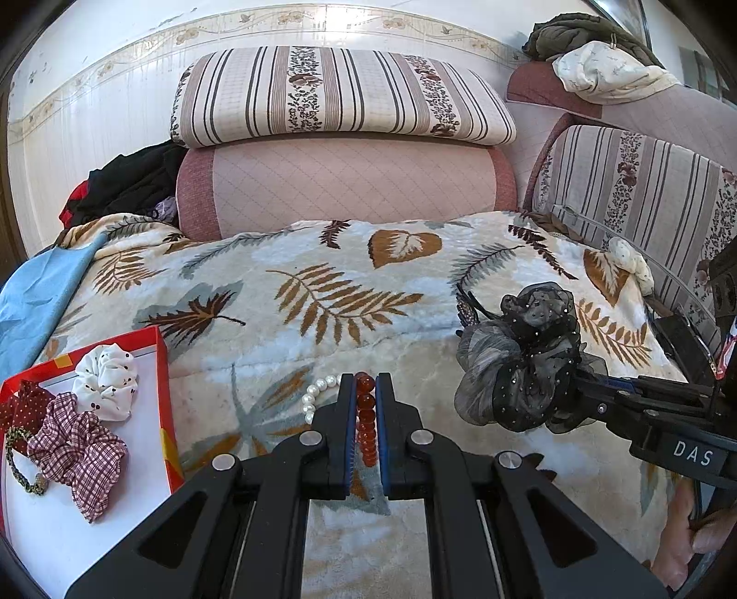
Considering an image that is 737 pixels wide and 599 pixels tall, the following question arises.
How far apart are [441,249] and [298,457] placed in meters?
0.407

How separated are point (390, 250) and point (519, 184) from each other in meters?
0.505

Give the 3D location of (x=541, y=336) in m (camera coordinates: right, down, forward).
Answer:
(0.101, 0.016, 0.140)

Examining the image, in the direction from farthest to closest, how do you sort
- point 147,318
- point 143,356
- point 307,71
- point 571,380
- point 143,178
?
point 143,178
point 307,71
point 147,318
point 143,356
point 571,380

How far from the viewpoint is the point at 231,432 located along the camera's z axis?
0.579ft

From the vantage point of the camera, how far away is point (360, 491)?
6.02 inches

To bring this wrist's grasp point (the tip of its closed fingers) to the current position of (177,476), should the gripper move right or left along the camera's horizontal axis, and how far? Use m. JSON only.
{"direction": "left", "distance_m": 0.118}

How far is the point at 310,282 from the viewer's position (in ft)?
1.100

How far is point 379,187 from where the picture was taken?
526 mm

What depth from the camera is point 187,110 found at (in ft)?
1.116

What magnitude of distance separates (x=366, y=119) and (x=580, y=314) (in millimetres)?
467

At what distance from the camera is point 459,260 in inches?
15.97

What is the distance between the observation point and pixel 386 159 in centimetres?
50.8

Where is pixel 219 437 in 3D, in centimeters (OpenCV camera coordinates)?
(-10.8, 9.4, 17.1)

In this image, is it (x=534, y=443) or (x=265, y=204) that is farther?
(x=265, y=204)

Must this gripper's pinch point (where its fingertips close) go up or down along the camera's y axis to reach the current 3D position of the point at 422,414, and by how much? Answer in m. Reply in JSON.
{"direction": "down", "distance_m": 0.046}

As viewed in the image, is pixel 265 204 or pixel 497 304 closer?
pixel 497 304

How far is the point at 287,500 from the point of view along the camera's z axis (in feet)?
0.178

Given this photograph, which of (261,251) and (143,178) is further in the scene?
(143,178)

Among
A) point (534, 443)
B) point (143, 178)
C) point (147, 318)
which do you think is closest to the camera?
point (534, 443)

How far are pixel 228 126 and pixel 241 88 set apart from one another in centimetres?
8.6

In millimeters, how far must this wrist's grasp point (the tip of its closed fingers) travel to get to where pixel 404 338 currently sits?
140

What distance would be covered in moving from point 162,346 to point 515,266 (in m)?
0.470

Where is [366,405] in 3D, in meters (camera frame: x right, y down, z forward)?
(0.000, 0.041, 0.116)

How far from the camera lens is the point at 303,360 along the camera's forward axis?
0.786 ft

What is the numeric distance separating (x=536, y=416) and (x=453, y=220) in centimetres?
53.5

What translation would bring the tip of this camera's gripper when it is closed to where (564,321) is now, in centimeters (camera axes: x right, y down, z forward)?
(11.4, -2.7, 0.4)
